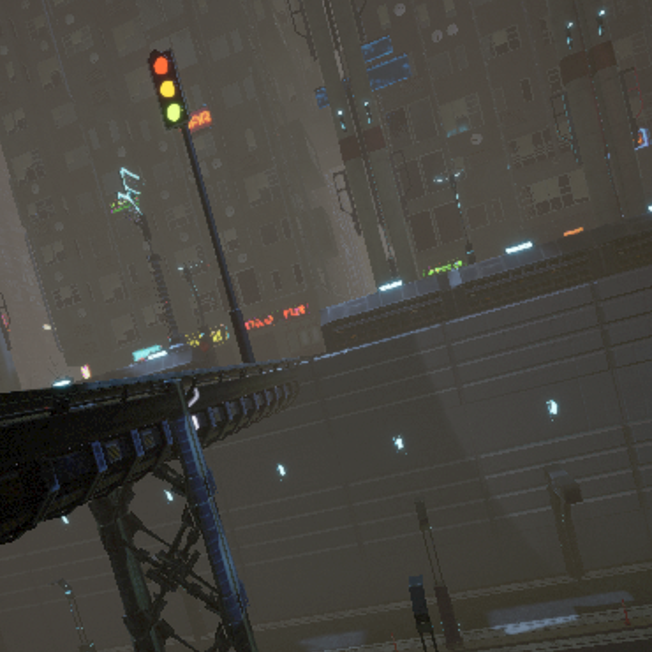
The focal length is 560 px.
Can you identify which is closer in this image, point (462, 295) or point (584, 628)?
point (584, 628)

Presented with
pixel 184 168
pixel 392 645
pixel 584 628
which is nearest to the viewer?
pixel 584 628

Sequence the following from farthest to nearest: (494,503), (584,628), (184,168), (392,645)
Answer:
(184,168) → (494,503) → (392,645) → (584,628)

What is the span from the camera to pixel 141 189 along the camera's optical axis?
38.1 m

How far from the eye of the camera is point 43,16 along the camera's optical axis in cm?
4129

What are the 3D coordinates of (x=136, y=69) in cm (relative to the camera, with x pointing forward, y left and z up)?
(3999, 1263, 1656)

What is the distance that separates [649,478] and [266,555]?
17.1m

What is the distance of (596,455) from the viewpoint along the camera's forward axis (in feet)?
77.2

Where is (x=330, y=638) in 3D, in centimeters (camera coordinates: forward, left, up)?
(2264, -21, -1356)

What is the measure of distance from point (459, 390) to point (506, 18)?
23169mm

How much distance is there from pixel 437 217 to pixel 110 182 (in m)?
21.4

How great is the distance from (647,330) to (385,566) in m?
14.9

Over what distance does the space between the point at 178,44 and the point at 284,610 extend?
1344 inches

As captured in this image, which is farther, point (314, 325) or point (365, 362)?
point (314, 325)

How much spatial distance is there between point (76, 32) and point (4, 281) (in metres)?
47.2

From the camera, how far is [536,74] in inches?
1395

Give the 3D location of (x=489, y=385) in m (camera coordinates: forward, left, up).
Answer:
(24.35, -6.94, -2.65)

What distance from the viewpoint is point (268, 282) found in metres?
37.9

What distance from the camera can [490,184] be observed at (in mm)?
35628

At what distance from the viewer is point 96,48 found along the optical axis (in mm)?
38784

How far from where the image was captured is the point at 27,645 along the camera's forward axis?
2816 cm

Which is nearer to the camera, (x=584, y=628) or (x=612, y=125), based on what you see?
(x=584, y=628)

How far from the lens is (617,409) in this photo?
932 inches
